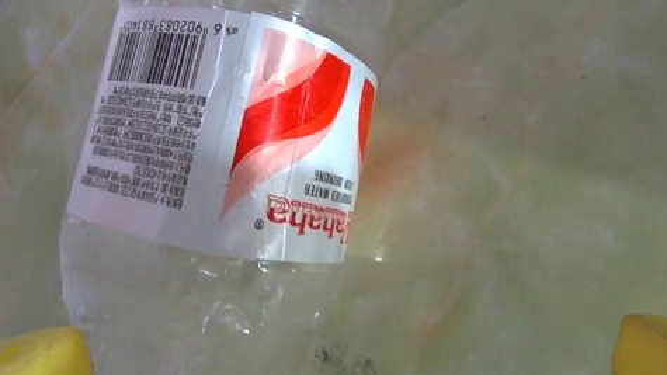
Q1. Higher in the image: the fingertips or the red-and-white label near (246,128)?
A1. In the image, the red-and-white label near (246,128) appears higher than the fingertips.

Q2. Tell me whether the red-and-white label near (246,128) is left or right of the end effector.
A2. The answer is left.

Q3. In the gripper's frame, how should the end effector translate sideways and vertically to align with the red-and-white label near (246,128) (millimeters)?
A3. Move the gripper 21 millimeters to the left and 28 millimeters up.

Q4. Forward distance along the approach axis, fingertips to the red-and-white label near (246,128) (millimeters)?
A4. Roughly 30 millimeters ahead of the tips.

